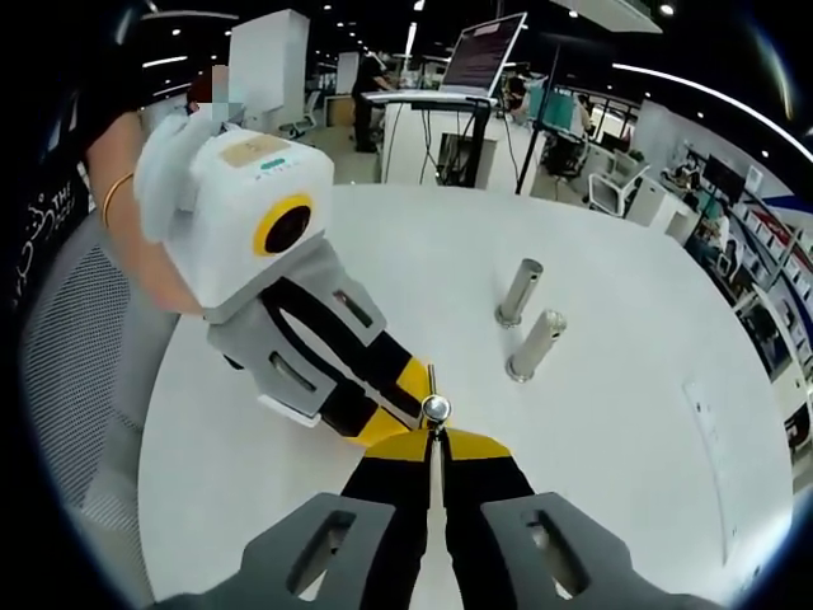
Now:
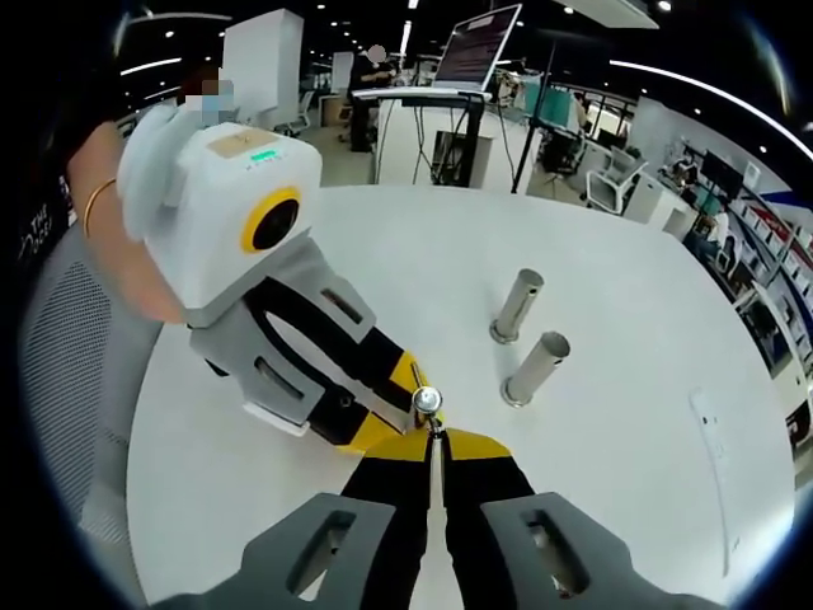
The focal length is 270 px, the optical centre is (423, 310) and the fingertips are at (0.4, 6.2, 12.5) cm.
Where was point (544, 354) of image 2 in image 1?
[544, 331]
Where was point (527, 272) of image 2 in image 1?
[529, 261]
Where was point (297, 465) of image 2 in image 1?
[307, 455]
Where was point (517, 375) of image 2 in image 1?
[520, 352]
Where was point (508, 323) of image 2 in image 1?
[512, 307]
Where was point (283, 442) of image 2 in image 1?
[295, 433]
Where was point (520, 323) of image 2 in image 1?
[522, 307]
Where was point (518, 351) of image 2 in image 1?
[521, 331]
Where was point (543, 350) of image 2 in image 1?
[543, 326]
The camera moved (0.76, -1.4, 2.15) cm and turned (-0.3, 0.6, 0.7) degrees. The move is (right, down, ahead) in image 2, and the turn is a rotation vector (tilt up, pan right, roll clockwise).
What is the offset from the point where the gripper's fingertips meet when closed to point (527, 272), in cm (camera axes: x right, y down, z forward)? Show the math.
In image 1: (529, 261)
Lens distortion: too large to triangulate
Depth by eye ~ 18.4 cm
Right of the camera ~ 7.5 cm
Down from the camera ~ -2.8 cm
From the fingertips = (right, down, depth) - fingertips = (7.5, -2.8, 18.4) - (0.4, 6.2, 12.5) = (7.1, -9.0, 5.9) cm
Between the fingers? no
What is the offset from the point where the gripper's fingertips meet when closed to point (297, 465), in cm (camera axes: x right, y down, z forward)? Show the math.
In image 1: (307, 455)
Lens distortion: too large to triangulate
Depth by eye ~ 13.5 cm
Right of the camera ~ -7.9 cm
Down from the camera ~ 9.7 cm
From the fingertips = (right, down, depth) - fingertips = (-7.9, 9.7, 13.5) - (0.4, 6.2, 12.5) = (-8.3, 3.5, 1.0) cm
Between the fingers? no
